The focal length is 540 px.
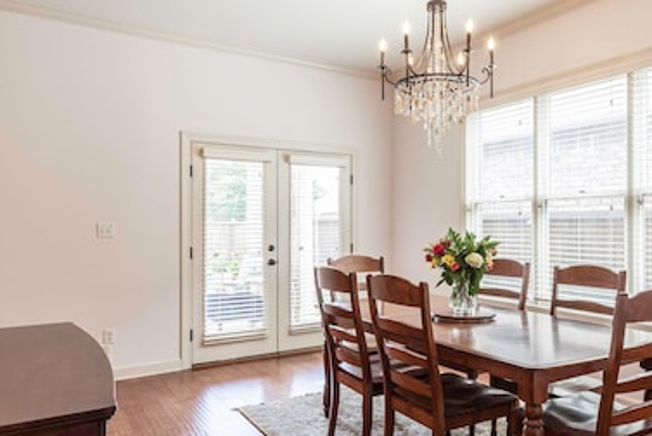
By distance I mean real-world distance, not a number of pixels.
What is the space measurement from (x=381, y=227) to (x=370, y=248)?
25 centimetres

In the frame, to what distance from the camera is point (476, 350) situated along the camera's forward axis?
2.05m

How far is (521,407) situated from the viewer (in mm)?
2311

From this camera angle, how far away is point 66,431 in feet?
4.30

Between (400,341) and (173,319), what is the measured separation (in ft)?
9.49

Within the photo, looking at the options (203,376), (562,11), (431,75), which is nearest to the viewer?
(431,75)

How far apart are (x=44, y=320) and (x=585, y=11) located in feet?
14.5

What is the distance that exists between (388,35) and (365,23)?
32cm

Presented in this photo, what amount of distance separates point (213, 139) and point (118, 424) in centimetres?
240

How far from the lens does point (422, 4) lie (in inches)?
153

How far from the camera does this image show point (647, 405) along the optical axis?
6.05 ft

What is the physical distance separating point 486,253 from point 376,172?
3.18 m

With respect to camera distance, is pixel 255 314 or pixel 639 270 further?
pixel 255 314

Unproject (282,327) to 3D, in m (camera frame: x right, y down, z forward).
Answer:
(-0.37, 1.03, 5.17)

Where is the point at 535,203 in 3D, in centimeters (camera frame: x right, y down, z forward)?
(161, -11, 398)

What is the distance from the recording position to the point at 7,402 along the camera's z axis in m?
1.42

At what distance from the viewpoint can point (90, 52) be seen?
14.7 ft

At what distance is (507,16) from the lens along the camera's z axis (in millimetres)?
4017

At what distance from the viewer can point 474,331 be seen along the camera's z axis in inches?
94.5

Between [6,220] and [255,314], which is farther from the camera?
[255,314]

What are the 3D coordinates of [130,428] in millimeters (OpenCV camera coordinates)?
(-1147, 1267, 3448)

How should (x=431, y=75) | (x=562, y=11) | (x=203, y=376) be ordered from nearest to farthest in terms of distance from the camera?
(x=431, y=75), (x=562, y=11), (x=203, y=376)
